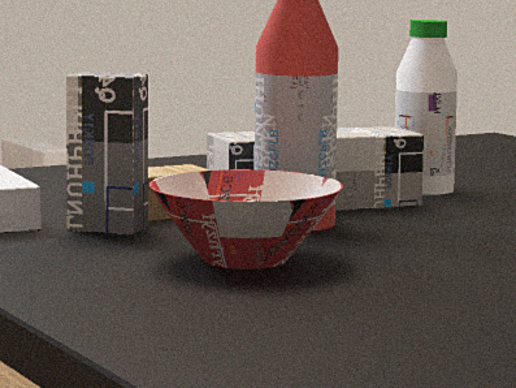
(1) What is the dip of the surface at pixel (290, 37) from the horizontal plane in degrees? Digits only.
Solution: 66
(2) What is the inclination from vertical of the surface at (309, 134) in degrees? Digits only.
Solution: 0
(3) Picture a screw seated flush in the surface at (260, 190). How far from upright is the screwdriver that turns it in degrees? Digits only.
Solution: 56
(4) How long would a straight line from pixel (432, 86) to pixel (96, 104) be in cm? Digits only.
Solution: 29.6
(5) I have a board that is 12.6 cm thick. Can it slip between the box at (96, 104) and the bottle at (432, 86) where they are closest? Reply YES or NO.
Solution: YES
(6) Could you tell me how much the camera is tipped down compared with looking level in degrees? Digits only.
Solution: 10
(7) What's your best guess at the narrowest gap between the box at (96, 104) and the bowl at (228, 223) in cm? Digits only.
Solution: 4.5
